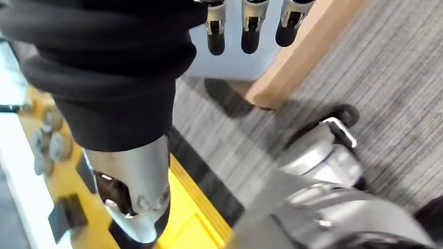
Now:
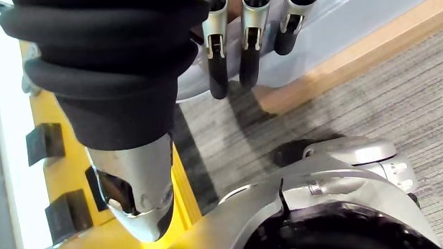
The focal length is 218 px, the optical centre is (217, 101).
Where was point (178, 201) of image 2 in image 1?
[205, 225]
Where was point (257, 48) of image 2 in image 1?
moved
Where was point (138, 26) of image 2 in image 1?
on the gripper
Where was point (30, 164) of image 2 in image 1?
[57, 241]
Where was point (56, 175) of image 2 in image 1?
[84, 246]
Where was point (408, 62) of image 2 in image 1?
[371, 16]
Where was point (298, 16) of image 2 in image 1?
on the gripper
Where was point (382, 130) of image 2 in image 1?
[377, 85]
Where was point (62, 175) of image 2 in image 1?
[90, 243]
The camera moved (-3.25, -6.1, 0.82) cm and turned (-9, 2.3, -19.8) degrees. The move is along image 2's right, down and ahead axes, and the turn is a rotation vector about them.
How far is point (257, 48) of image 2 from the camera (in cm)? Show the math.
Match in image 1: it moved, so can't triangulate
Depth ≈ 13.0 cm
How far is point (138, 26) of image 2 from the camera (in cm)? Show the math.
Match in image 1: it moves with the camera, so can't triangulate
Depth ≈ 4.7 cm
